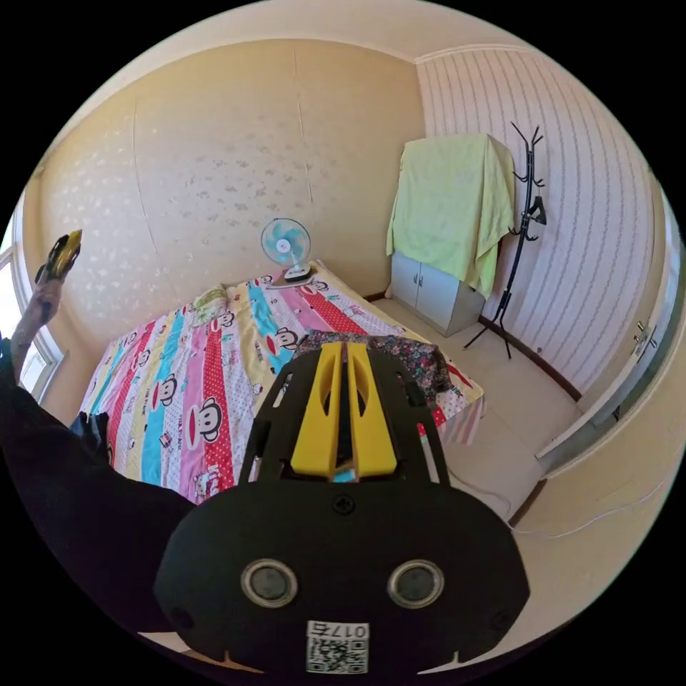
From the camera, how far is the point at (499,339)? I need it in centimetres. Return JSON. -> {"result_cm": 148.3}
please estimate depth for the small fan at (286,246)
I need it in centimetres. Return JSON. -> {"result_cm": 112.5}
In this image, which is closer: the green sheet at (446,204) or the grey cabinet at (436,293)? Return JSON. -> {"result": "green sheet"}
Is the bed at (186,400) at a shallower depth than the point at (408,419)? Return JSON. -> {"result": false}
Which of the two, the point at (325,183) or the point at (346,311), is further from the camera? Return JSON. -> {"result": "point at (325,183)"}
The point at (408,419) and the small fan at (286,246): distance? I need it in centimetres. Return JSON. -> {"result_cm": 130.5}
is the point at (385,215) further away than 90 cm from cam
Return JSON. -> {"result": true}
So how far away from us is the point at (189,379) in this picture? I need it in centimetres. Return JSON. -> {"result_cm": 69.6}
